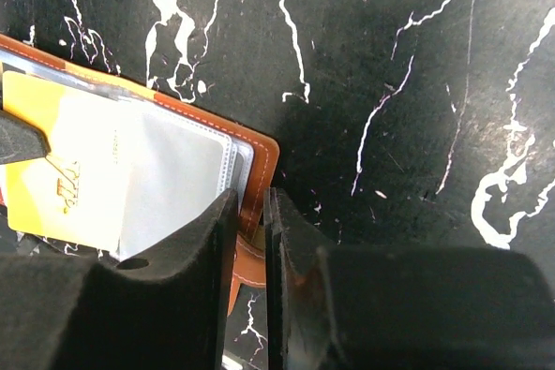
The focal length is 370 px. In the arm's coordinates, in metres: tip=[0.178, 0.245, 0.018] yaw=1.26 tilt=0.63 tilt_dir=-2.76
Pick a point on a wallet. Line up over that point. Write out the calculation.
Wallet: pixel (239, 156)
Going straight down, the gripper lands at: (251, 194)
Offset right in the image ≈ -0.003 m
Offset up in the image ≈ 0.017 m
Image right, in the arm's axes = (cos(yaw), sin(yaw)) = (cos(1.26), sin(1.26)) = (0.306, 0.952)
Image up, in the arm's axes = (-sin(yaw), cos(yaw)) = (-0.952, 0.306)
Move = offset right * image right + offset up * image up = -0.003 * (0.306, 0.952) + 0.017 * (-0.952, 0.306) = (-0.017, 0.002) m
Goal = tip + move = (0.178, 0.245) + (-0.017, 0.002) = (0.161, 0.247) m
Length of the move = sqrt((-0.017)^2 + 0.002^2) = 0.017 m
Already lined up (within 0.02 m)? 0.017 < 0.02, so yes
